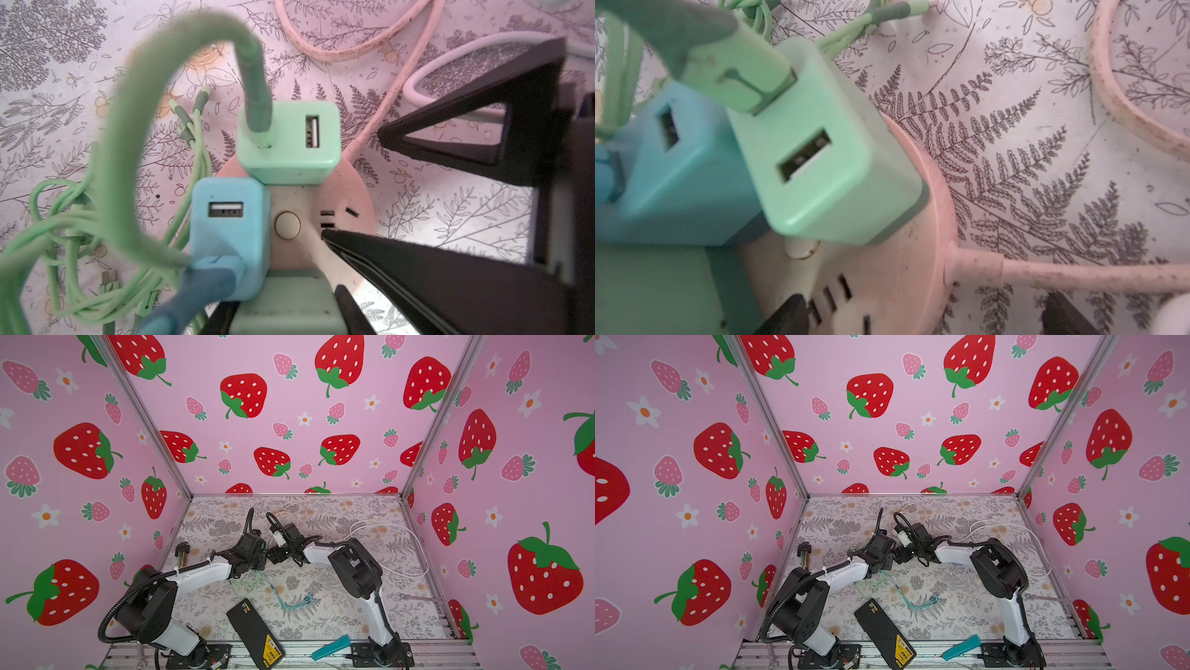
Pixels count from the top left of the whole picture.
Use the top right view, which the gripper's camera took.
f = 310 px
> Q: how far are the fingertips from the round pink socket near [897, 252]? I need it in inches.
The fingertips are 0.7 inches from the round pink socket near [897, 252].
